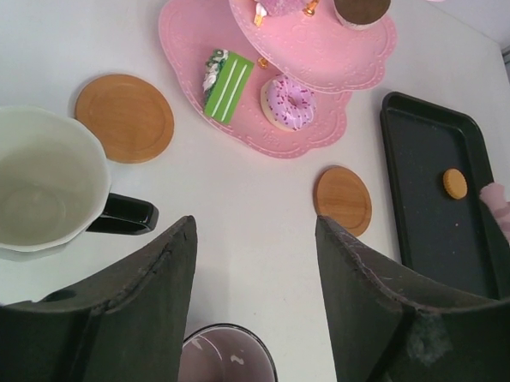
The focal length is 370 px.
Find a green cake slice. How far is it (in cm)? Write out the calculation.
Position in the image: (229, 64)
Edges: (208, 115), (235, 53)
Apparent size = sqrt((235 - 208)^2 + (115 - 53)^2) = 68 px
Real size: about 6.8 cm
Depth = focal length * real size / apparent size = 370 * 6.8 / 68 = 37.0 cm
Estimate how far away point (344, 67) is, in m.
0.366
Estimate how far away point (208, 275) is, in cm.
34.7
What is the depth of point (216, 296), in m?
0.344
